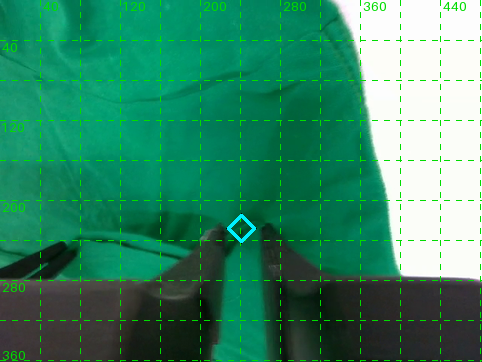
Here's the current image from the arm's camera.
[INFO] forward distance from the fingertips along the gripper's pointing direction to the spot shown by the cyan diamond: 1.4cm.
